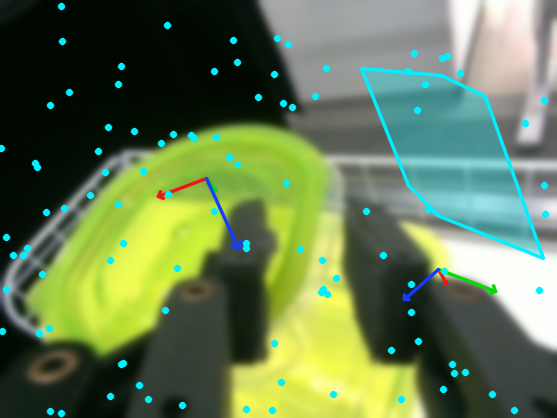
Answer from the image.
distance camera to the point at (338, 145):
170cm
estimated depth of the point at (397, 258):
8cm
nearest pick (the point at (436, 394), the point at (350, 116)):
the point at (436, 394)
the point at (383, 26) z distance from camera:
154cm
